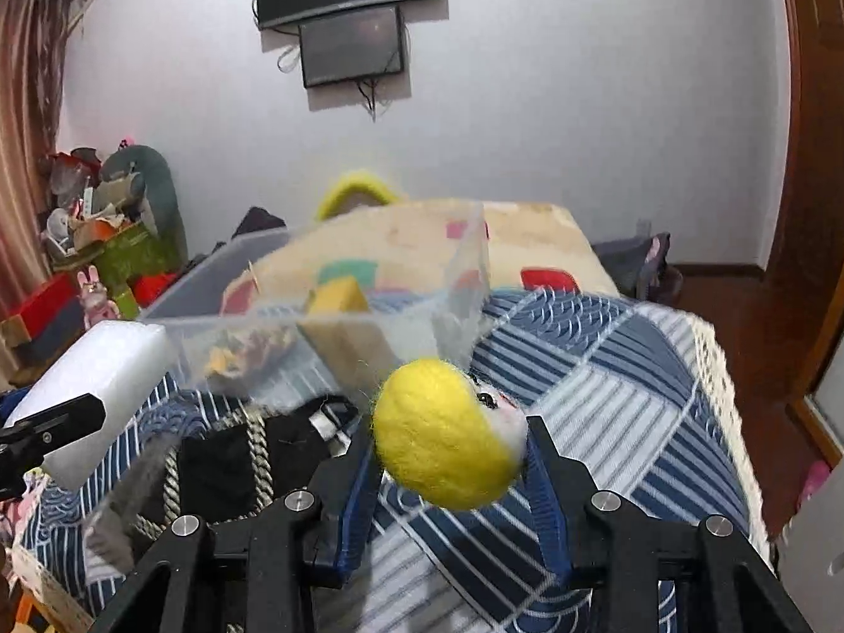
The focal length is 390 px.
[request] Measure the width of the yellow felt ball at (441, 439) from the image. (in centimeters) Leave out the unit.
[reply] 4.6
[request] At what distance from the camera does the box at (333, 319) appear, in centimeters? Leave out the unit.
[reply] 19.1
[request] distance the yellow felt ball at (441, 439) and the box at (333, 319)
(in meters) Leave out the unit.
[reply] 0.114
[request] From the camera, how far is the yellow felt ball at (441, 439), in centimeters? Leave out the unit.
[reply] 9.9
